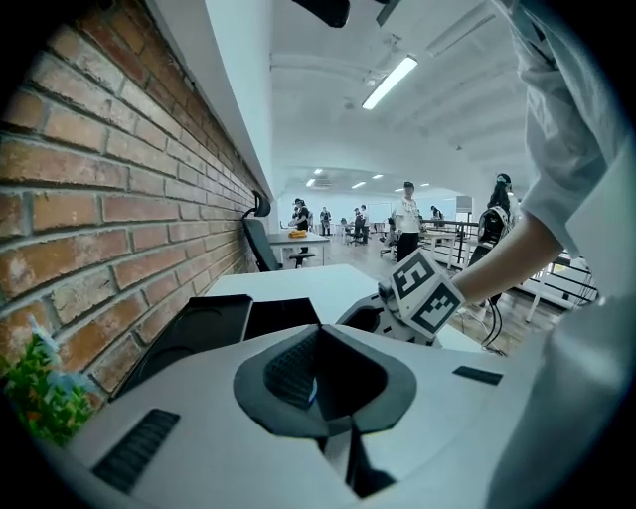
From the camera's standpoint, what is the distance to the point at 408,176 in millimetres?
3505

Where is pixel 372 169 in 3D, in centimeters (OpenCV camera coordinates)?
(134.0, -200.5, 325.7)

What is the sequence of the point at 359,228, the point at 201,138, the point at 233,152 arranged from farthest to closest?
the point at 359,228
the point at 233,152
the point at 201,138

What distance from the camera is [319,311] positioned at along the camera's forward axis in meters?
0.38

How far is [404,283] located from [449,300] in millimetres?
58

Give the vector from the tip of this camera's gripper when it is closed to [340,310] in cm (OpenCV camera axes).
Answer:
(5.3, 10.0, 26.5)

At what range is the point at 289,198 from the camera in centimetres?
457.1

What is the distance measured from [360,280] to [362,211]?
4.78 m

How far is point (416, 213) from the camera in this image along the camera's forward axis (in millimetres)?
2341

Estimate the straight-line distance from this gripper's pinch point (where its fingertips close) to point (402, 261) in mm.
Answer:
155

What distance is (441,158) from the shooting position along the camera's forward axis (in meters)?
3.37

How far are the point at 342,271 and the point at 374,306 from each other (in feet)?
1.42

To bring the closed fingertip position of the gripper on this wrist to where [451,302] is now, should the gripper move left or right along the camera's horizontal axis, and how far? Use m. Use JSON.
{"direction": "right", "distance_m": 0.148}

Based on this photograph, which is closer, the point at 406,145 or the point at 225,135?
the point at 225,135

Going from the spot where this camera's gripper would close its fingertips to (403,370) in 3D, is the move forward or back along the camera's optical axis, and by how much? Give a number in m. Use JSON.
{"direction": "back", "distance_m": 0.066}

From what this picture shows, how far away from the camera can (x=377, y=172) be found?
10.864ft

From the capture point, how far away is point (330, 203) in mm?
4854

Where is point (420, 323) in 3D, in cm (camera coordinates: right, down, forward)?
(11.8, 8.2, 14.2)

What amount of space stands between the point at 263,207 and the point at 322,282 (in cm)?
68.6

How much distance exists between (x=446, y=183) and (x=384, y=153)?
2667 mm

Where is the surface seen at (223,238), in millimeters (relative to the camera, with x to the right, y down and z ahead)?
(-464, -69, 673)

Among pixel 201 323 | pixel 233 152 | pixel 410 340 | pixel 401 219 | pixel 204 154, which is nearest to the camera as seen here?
pixel 410 340

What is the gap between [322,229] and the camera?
16.551 feet

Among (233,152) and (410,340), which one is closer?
(410,340)

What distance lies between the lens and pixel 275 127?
2.51m

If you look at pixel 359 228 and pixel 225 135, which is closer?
pixel 225 135

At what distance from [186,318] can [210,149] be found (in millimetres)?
667
